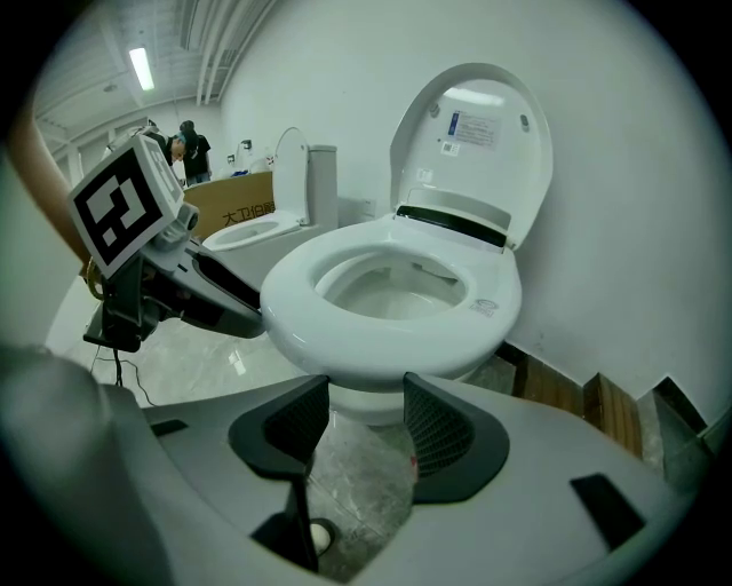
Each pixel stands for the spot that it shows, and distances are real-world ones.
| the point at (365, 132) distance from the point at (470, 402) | 96.7 cm |
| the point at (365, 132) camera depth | 63.0 cm |
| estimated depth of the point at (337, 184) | 89.2 cm |
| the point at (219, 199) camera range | 72.2 cm |
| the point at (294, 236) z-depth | 65.6 cm |
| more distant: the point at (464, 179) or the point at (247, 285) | The point at (464, 179) |
